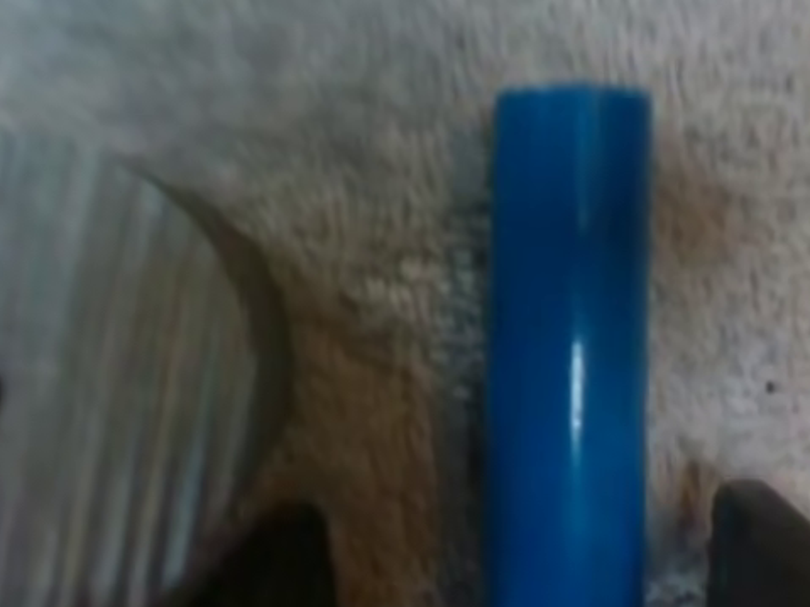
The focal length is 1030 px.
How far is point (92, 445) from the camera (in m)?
0.094
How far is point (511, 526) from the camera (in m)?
0.106
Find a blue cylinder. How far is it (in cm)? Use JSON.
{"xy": [567, 376], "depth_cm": 10.5}
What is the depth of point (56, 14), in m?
0.117
